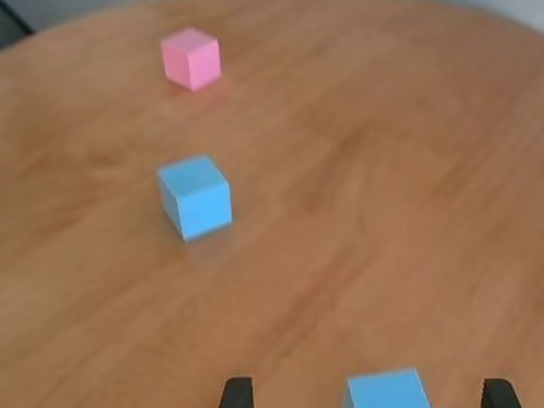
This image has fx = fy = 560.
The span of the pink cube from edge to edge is 4.3 centimeters.
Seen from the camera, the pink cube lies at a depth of 40.5 centimeters.
